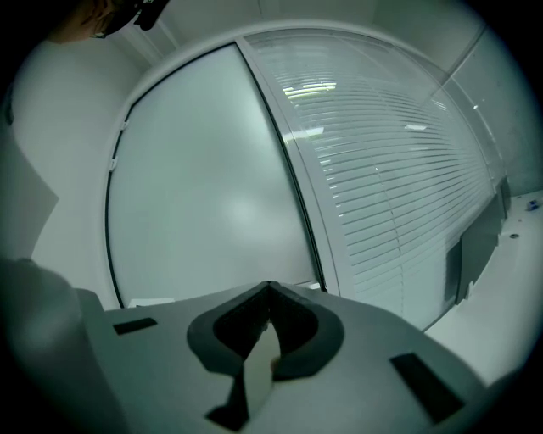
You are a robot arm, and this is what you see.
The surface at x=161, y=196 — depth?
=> 329 mm
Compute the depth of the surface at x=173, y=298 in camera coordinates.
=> 296 mm
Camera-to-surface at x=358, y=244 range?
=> 238 mm
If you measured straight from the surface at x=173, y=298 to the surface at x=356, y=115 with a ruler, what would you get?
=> 756 mm
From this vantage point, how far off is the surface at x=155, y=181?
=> 340 mm
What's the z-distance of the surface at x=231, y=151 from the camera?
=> 305 mm
